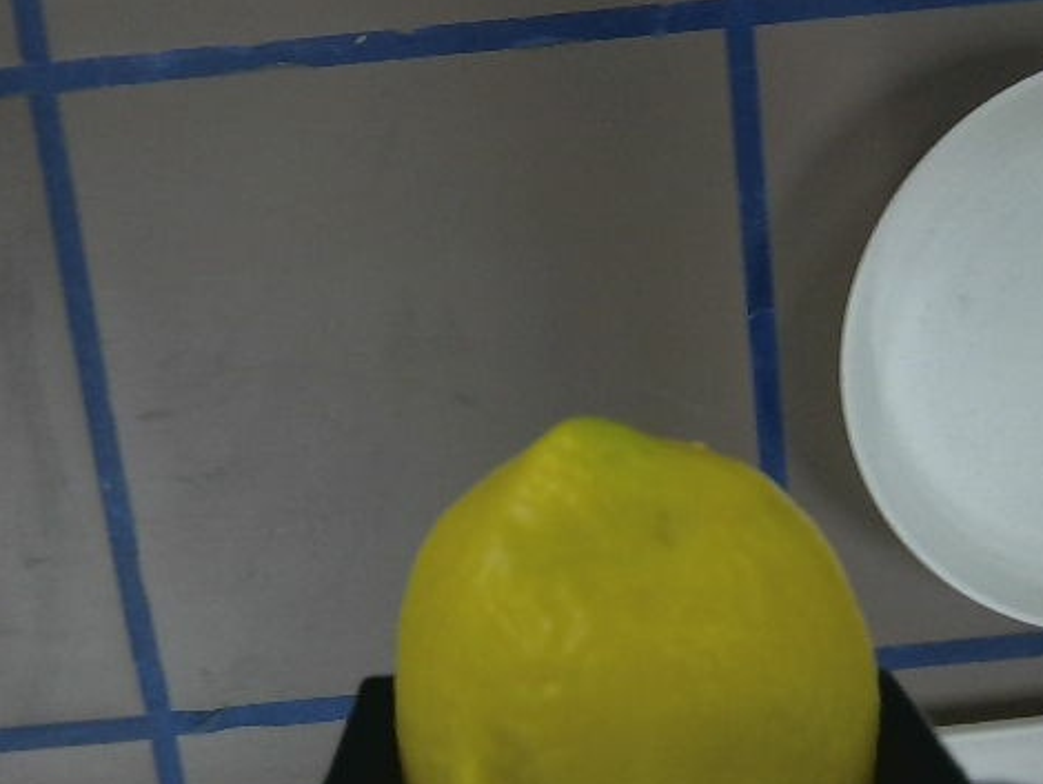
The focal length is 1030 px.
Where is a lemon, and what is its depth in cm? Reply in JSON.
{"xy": [640, 682], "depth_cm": 13.1}
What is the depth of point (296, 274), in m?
0.360
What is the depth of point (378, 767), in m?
0.129
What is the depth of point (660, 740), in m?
0.130
